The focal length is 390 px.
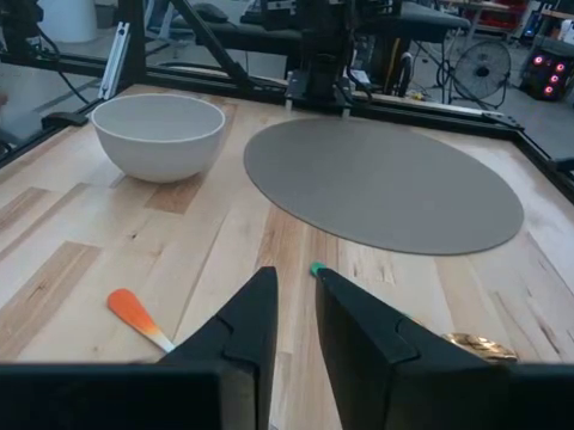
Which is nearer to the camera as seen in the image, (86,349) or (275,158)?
(86,349)

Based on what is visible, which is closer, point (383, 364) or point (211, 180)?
point (383, 364)

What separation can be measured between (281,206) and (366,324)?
14.83 inches

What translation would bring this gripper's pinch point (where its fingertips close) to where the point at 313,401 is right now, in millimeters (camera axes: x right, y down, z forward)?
(14, 104, 148)

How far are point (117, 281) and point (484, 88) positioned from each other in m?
5.188

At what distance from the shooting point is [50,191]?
407 mm

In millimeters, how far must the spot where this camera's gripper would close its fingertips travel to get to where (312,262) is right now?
268

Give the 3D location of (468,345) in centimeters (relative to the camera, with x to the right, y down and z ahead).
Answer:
(14.2, 10.3, 31.7)

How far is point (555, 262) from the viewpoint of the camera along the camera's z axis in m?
0.436

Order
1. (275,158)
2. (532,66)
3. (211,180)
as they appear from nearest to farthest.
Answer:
(211,180) < (275,158) < (532,66)

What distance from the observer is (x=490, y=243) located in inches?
17.52

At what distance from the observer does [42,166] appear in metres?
0.446

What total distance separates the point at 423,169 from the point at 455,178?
4.4 cm

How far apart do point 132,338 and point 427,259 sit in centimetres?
28.9

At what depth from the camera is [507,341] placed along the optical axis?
0.330m

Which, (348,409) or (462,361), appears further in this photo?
(348,409)

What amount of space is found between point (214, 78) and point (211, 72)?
0.119 ft

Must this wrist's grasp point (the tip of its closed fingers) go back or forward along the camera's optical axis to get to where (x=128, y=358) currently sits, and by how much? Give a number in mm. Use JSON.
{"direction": "forward", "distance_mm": 151}

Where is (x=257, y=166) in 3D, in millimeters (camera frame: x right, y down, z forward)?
(-40, -64, 520)

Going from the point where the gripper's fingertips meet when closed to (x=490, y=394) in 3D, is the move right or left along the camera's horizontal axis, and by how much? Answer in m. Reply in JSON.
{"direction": "right", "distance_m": 0.017}

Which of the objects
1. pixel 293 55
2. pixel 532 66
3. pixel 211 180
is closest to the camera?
pixel 211 180

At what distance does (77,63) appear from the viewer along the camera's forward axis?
30.50 inches

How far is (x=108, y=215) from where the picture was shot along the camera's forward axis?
386 mm

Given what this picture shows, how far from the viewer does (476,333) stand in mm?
331

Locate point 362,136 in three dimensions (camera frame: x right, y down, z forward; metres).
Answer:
(0.125, -0.131, 0.666)

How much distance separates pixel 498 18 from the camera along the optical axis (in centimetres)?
491.8

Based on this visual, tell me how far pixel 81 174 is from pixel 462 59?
4895 millimetres
